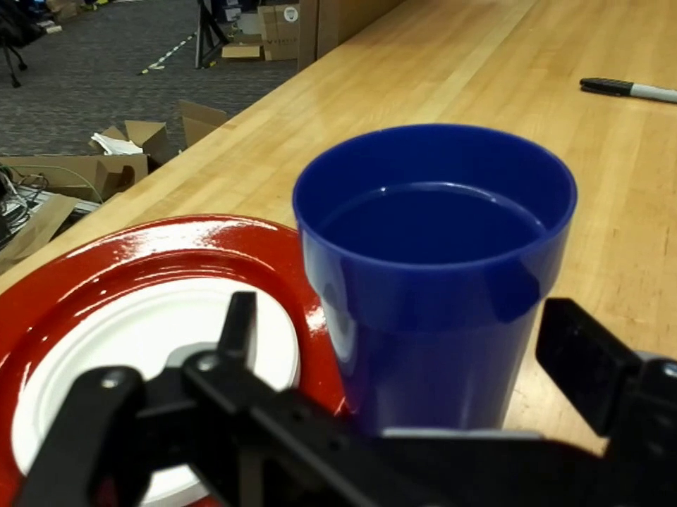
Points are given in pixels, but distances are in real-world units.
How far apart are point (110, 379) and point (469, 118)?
0.54m

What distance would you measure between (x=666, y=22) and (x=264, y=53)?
3705mm

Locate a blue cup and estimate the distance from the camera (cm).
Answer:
[434, 345], 15.7 cm

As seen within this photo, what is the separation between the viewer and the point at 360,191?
0.685 ft

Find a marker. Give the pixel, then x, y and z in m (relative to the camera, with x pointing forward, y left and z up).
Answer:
(659, 93), at (0.544, -0.322, 0.162)

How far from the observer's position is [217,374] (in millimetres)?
108

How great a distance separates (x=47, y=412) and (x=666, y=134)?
54.3 centimetres

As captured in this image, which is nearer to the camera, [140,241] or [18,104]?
[140,241]

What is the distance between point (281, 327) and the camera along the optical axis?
0.29 m

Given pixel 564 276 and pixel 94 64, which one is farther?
pixel 94 64

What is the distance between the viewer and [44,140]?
3.06m

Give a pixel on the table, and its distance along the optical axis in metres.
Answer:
[656,232], 0.382 metres

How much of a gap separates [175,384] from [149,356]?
21.0 cm

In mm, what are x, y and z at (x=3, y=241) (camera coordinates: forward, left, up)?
(2164, 1461, 54)

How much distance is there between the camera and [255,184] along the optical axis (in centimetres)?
48.7

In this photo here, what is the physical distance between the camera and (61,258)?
364 mm

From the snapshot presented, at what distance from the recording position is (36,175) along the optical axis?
2430 millimetres

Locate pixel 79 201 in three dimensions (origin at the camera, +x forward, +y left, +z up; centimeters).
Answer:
(242.0, 125.1, 25.4)

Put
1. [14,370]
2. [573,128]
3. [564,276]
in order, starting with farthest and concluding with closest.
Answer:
1. [573,128]
2. [564,276]
3. [14,370]

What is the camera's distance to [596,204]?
417 millimetres
